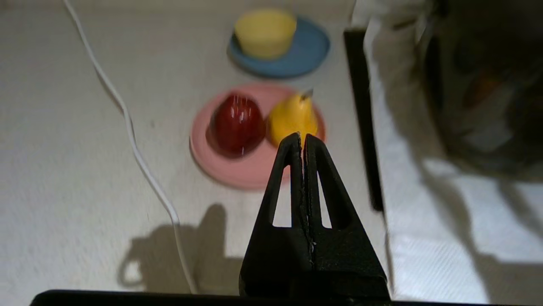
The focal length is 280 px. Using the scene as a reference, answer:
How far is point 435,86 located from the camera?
38.9 centimetres

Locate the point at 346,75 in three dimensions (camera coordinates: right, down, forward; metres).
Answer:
(0.138, -0.152, 0.515)

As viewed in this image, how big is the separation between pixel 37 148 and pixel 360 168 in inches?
19.26

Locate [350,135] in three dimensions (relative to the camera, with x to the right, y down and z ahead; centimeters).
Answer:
(12.2, -3.3, 43.2)

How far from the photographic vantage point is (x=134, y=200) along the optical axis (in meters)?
0.37

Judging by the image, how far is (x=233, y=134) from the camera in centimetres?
35.4

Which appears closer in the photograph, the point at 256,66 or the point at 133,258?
the point at 133,258

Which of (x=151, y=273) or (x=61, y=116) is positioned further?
(x=61, y=116)

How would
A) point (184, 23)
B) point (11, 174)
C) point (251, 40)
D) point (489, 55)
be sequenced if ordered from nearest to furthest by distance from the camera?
point (489, 55) → point (11, 174) → point (251, 40) → point (184, 23)

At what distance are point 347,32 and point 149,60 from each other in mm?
416

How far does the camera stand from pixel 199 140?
40.9 centimetres

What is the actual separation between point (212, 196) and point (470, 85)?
347mm

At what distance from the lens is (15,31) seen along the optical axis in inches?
23.24

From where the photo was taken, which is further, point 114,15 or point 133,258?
point 114,15

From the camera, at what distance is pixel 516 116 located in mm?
300

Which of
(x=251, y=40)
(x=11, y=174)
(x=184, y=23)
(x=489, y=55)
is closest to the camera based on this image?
(x=489, y=55)

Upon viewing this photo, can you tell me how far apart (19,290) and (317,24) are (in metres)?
0.67

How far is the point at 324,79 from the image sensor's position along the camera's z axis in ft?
1.67

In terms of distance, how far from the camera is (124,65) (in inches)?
20.85

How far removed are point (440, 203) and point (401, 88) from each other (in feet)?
0.71

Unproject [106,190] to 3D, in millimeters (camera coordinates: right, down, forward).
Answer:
(-231, 46, 380)

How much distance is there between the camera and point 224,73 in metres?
0.52

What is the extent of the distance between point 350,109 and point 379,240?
0.723ft
